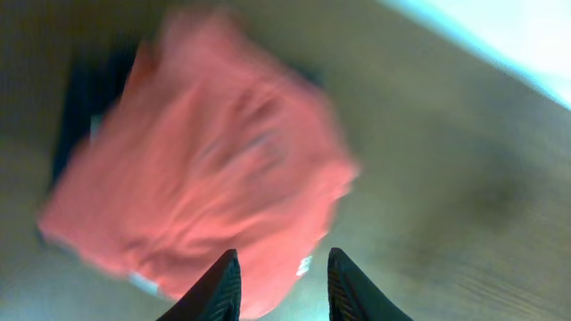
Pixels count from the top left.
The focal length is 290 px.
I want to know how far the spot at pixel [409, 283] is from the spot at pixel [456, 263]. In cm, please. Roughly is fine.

I get 10 cm.

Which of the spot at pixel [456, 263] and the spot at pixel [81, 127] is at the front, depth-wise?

Going with the spot at pixel [81, 127].

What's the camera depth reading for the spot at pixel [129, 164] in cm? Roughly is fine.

Maybe 23 cm.

